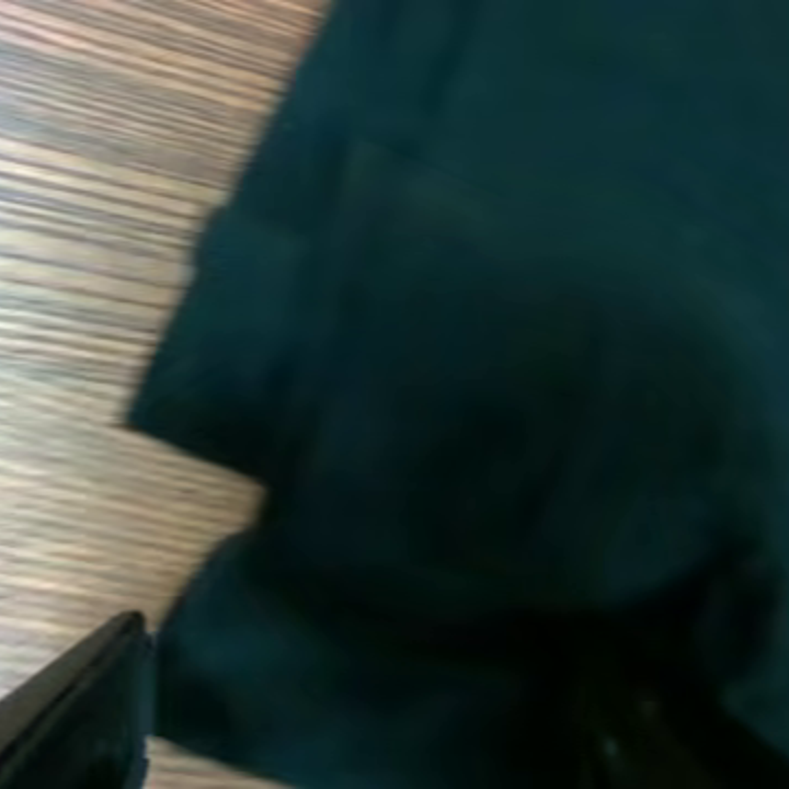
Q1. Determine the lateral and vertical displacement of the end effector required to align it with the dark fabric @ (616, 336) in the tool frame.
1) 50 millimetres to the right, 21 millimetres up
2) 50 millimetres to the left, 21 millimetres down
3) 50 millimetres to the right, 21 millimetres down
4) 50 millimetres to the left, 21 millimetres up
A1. 1

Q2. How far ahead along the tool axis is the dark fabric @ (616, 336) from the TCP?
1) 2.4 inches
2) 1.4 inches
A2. 1

